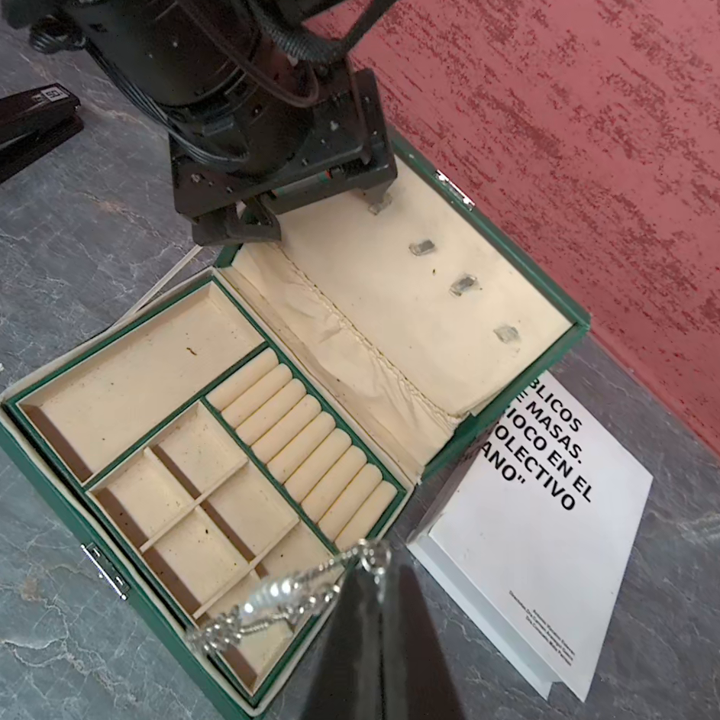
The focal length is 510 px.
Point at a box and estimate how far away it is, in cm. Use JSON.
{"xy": [233, 436], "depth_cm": 34.8}
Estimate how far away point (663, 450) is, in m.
0.612
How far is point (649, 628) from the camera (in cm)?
48.0
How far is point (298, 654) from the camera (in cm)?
29.8
